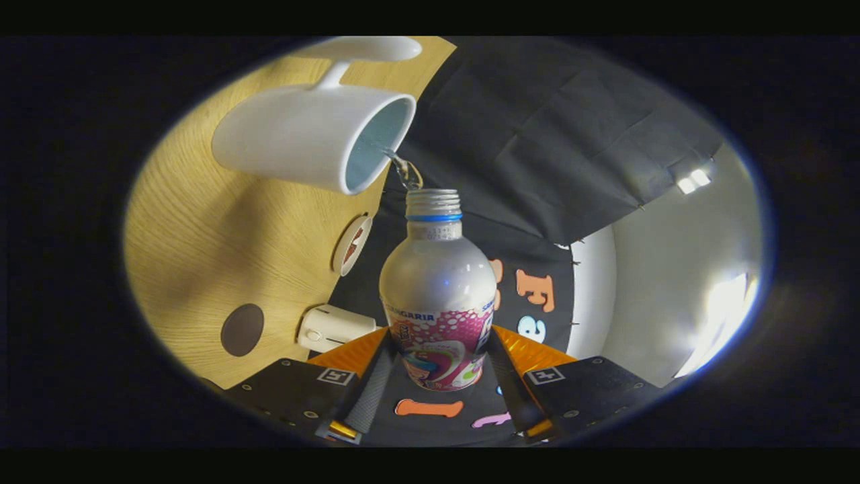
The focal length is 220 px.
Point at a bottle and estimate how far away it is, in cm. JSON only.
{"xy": [437, 277], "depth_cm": 9.7}
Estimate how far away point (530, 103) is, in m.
0.518
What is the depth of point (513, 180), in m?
0.821
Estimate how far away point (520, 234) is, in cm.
108.5
